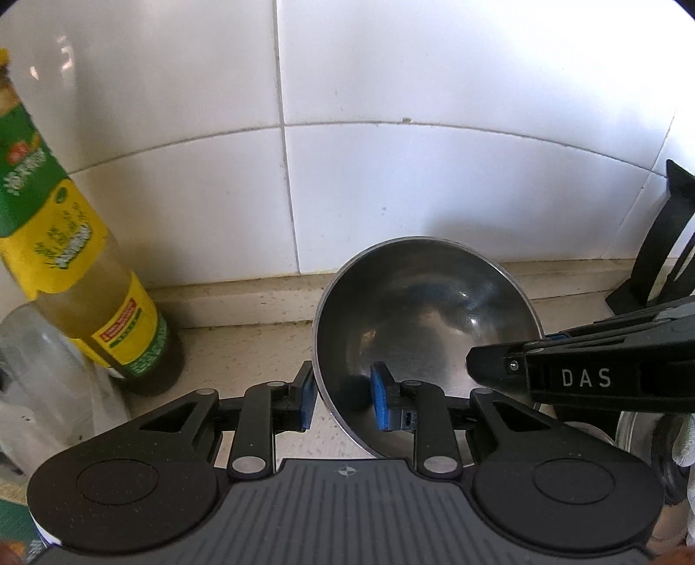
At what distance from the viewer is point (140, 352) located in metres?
0.189

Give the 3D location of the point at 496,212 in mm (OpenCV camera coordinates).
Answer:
(115, -62, 225)

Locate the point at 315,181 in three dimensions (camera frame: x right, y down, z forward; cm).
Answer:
(-1.9, -6.9, 19.2)

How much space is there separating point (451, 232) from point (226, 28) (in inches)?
8.10

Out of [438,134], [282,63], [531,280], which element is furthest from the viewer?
[531,280]

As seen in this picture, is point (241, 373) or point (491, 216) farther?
point (241, 373)

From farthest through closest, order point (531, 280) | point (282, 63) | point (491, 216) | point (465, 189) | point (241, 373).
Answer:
point (531, 280) → point (241, 373) → point (491, 216) → point (465, 189) → point (282, 63)

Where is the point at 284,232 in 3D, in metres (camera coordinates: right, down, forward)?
(-0.043, -0.042, 0.222)

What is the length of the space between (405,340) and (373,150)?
0.365ft

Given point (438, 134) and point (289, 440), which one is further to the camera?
point (289, 440)

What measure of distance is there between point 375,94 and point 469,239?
14.1cm

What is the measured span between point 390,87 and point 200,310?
0.220 metres

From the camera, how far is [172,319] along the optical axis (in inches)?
10.16

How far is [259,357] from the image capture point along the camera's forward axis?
258 mm

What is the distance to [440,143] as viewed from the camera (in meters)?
0.177

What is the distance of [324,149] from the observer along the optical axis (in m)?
0.175

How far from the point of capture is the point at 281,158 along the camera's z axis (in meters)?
0.176

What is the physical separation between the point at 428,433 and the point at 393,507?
26mm

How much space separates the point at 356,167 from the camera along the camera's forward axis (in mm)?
188

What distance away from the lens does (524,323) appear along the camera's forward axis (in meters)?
0.145

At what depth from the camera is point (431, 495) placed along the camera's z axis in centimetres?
5.1

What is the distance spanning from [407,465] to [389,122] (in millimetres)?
170

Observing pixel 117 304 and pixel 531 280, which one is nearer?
pixel 117 304
